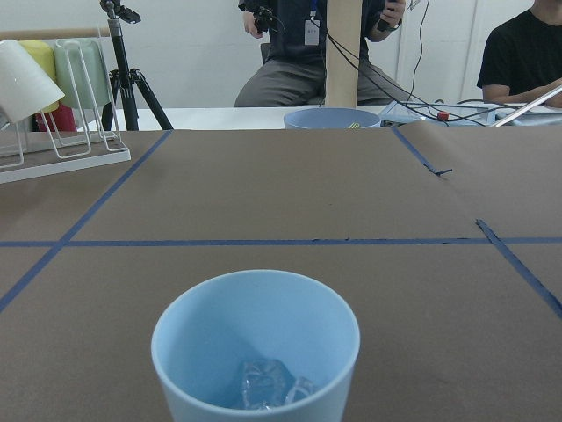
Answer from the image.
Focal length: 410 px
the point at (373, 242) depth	37.7 cm
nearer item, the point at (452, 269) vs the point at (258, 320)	the point at (258, 320)
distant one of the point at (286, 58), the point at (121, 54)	the point at (286, 58)
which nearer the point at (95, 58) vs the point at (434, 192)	the point at (434, 192)
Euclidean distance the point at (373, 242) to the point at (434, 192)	14.6 cm
